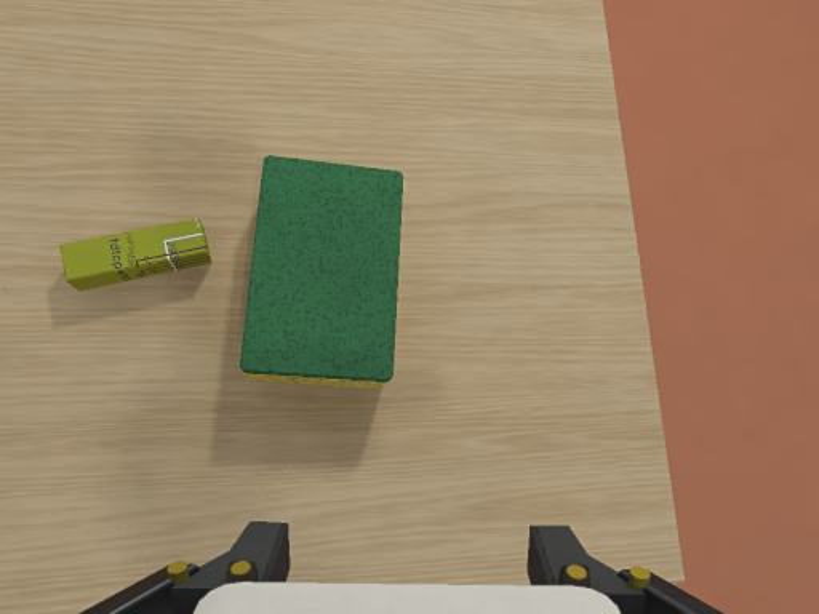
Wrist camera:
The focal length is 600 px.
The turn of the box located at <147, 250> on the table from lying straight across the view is 16 deg.
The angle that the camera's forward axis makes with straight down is 17 deg.
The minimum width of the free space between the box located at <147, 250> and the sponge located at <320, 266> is 2.3 centimetres.
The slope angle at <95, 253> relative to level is 0 deg.
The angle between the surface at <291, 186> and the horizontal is 0 deg.
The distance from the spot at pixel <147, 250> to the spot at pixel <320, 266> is 8.5 centimetres.
